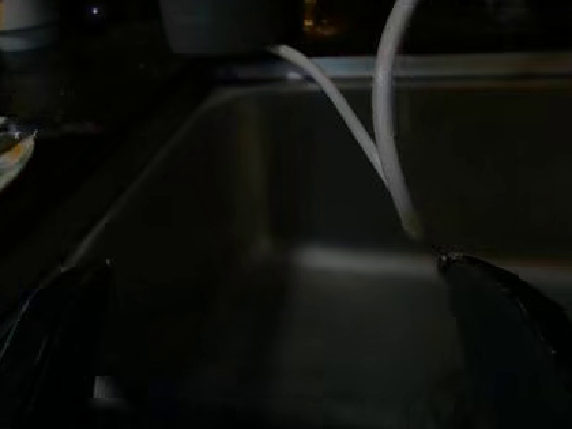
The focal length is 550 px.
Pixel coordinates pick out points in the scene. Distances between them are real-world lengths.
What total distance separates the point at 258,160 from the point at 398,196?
174mm

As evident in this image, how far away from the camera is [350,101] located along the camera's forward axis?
0.475 meters

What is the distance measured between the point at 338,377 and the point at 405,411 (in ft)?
0.184

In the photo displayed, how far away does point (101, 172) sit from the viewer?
317mm

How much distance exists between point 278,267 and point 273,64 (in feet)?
0.621

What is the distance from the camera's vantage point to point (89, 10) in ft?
1.942

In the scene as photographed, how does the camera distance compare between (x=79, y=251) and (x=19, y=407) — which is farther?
(x=79, y=251)

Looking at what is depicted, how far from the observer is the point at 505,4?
0.471 meters

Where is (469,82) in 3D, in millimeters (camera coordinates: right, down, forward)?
(148, -108, 458)

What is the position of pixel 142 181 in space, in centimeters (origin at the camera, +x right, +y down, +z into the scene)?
(-9.5, -2.2, 35.4)

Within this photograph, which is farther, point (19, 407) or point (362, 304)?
point (362, 304)

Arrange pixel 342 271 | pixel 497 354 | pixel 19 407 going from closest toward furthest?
pixel 19 407, pixel 497 354, pixel 342 271

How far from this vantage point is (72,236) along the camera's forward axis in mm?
288

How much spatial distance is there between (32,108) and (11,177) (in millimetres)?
127

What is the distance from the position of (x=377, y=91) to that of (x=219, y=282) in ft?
0.750

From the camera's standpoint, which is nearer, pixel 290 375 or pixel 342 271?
pixel 290 375

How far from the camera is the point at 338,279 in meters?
0.533

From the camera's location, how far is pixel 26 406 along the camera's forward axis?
65 mm

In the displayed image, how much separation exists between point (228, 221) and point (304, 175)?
8.2 centimetres

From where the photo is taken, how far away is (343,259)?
536mm

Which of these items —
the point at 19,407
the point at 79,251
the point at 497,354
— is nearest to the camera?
the point at 19,407

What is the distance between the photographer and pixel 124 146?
0.344m

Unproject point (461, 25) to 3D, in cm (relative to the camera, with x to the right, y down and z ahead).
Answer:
(15.2, -16.6, 49.0)
